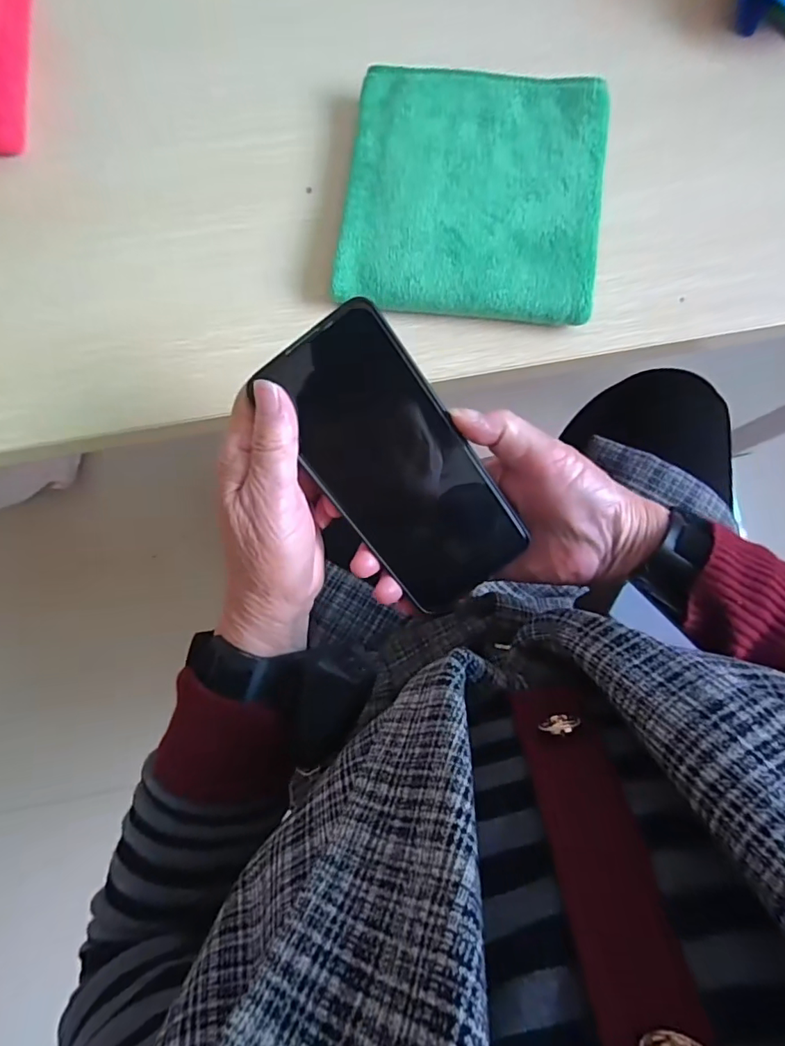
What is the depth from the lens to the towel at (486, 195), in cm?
34.9
